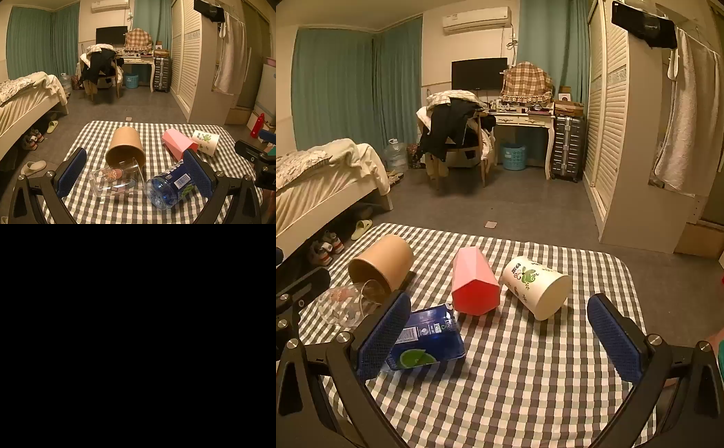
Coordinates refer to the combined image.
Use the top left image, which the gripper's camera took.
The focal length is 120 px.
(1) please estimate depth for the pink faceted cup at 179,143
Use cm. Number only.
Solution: 27.7
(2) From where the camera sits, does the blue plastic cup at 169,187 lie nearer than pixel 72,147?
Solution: yes
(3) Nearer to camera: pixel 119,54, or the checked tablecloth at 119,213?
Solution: checked tablecloth at 119,213
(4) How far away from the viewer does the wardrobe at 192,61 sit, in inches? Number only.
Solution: 52.7
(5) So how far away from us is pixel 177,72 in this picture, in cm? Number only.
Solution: 198.9
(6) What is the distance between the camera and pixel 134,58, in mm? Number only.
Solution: 2125
